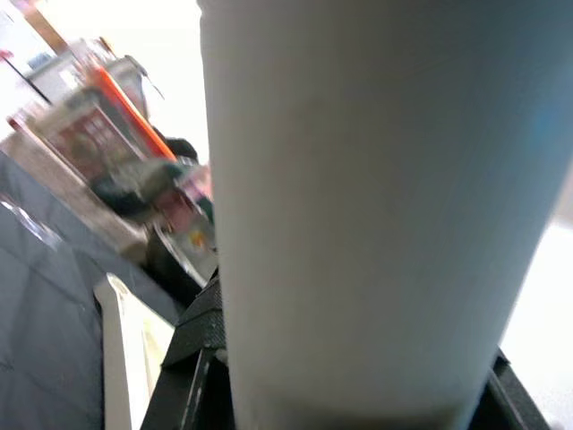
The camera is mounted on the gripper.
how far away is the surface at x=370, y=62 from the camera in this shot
0.039 metres
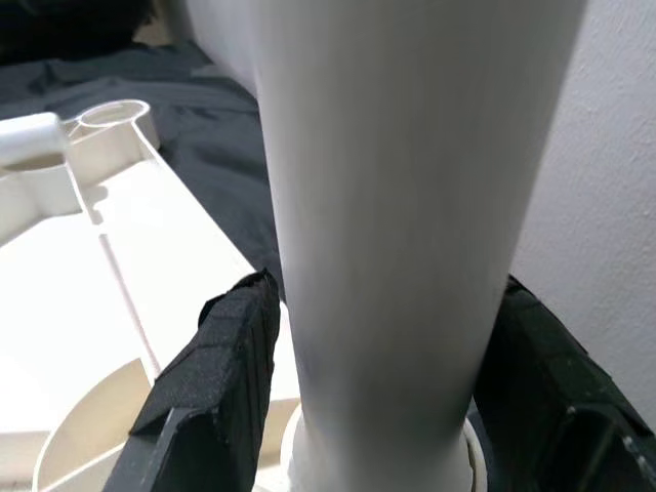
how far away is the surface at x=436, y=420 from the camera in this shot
0.076 metres
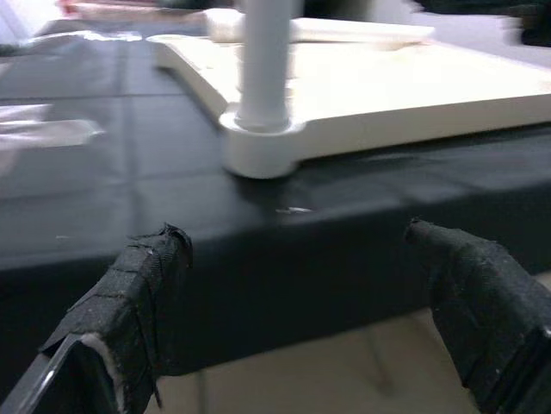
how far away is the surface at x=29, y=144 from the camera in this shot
0.275 metres
